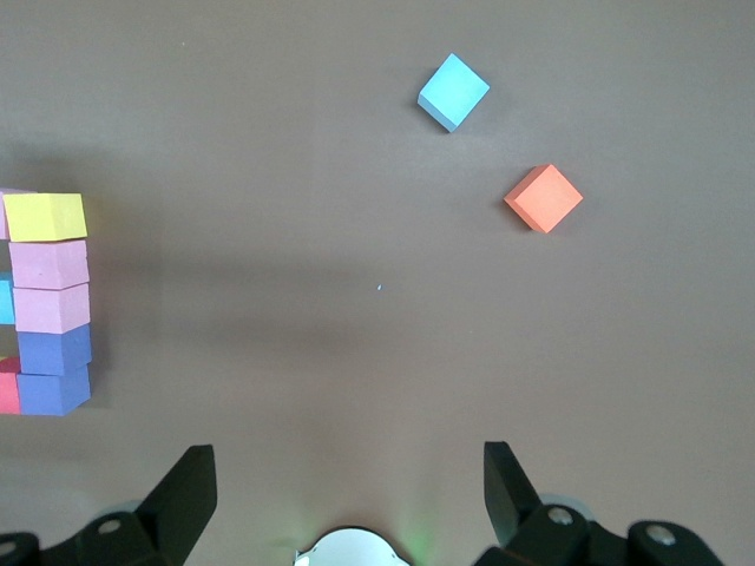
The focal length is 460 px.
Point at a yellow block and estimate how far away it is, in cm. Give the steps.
Pixel: (40, 217)
Endpoints: (44, 193), (44, 241)
Size in the image = 241 - 193 = 48 px
Physical size ≈ 6.0 cm
Distance = focal length × physical size / size in the image = 460 × 6.0 / 48 = 57.5 cm
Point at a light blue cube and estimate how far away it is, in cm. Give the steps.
Pixel: (454, 89)
Endpoints: (432, 77), (471, 109)
Size in the image = √((471 - 432)² + (109 - 77)²) = 50 px
Physical size ≈ 6.0 cm
Distance = focal length × physical size / size in the image = 460 × 6.0 / 50 = 55.2 cm
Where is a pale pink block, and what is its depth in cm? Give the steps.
Pixel: (43, 311)
Endpoints: (50, 290), (53, 332)
Size in the image = √((53 - 50)² + (332 - 290)²) = 42 px
Physical size ≈ 5.8 cm
Distance = focal length × physical size / size in the image = 460 × 5.8 / 42 = 63.5 cm
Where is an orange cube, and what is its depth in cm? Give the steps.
Pixel: (544, 197)
Endpoints: (523, 217), (564, 177)
Size in the image = √((564 - 523)² + (217 - 177)²) = 57 px
Physical size ≈ 6.8 cm
Distance = focal length × physical size / size in the image = 460 × 6.8 / 57 = 54.9 cm
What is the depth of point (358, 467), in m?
0.70
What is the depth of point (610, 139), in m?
0.60
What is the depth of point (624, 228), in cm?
62.1
